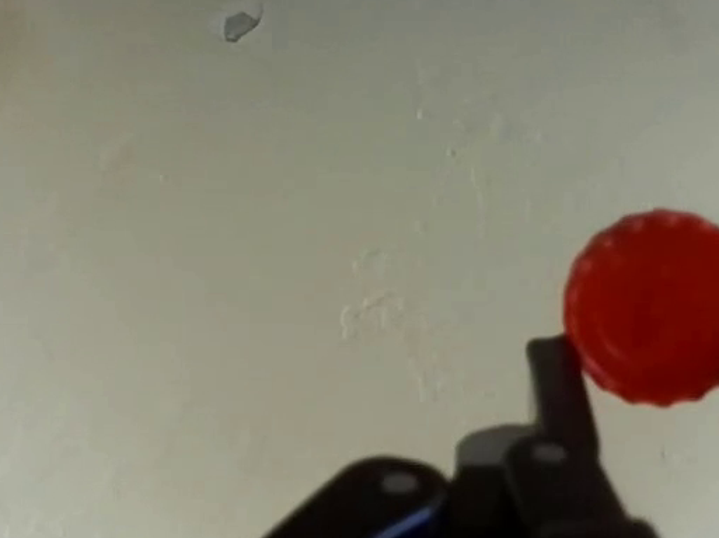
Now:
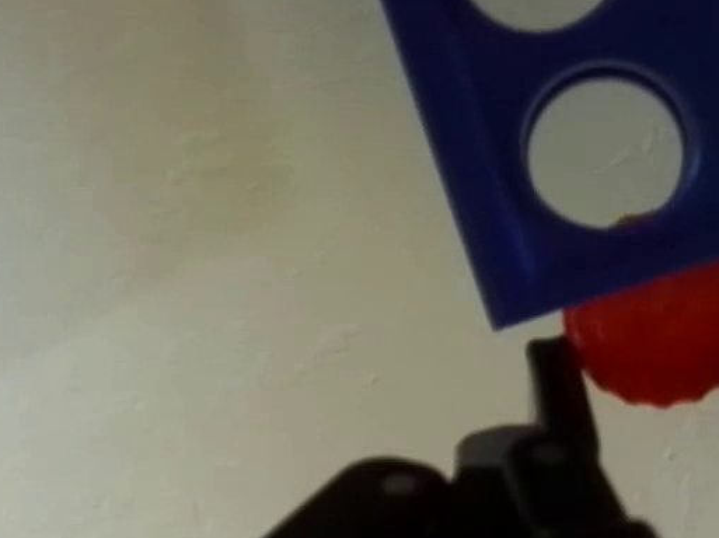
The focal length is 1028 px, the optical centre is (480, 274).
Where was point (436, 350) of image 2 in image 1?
[210, 130]
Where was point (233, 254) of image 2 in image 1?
out of view
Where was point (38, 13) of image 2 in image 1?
out of view
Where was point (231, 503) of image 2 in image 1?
[75, 330]
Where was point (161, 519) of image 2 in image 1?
[16, 366]
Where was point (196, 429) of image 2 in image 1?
[19, 275]
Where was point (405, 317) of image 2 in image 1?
[172, 109]
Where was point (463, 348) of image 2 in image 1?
[233, 119]
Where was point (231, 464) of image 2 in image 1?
[62, 295]
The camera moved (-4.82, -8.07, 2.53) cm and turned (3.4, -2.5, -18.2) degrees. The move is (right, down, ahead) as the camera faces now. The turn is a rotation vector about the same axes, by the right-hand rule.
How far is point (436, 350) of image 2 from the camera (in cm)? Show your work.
Match in image 1: (210, 130)
Lens distortion: small
Corrected for the turn = (210, 130) rotated by (-3.4, 2.5, 18.2) degrees = (306, 123)
Disparity in y = 123 - 350 = -227 px
Pixels from centre = 123 - 274 = -151 px
Depth = (focal length · move down - pixels from centre · move ahead) / disparity = (1028 · (-8.07) - (-151) · 2.53) / (-227) = (-8295.96 - (-382.03)) / (-227) = -7913.93 / (-227) = 34.9 cm
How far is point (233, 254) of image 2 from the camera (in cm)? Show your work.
Match in image 1: out of view, so can't triangulate
Estimated depth ≈ 35.4 cm
